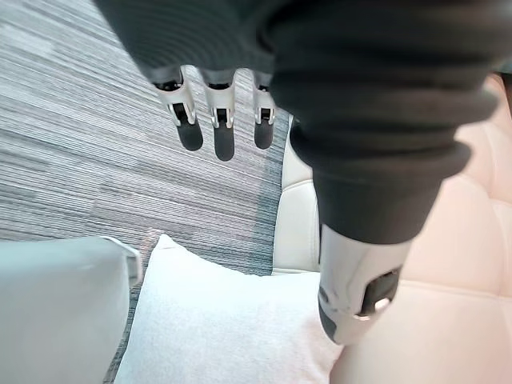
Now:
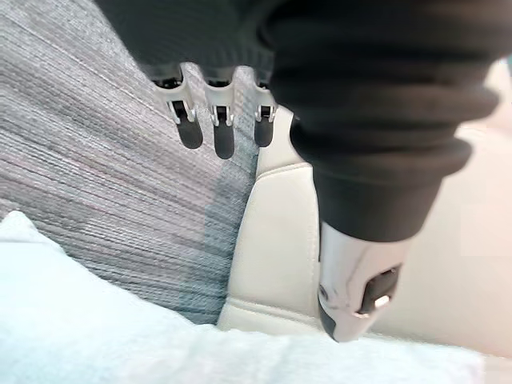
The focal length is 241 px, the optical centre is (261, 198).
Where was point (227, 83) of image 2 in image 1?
on the gripper
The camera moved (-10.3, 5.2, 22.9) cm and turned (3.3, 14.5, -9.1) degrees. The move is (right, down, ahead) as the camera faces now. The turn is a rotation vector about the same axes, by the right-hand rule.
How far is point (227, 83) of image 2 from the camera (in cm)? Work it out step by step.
Match in image 1: it moves with the camera, so can't triangulate
Estimated depth ≈ 12.2 cm
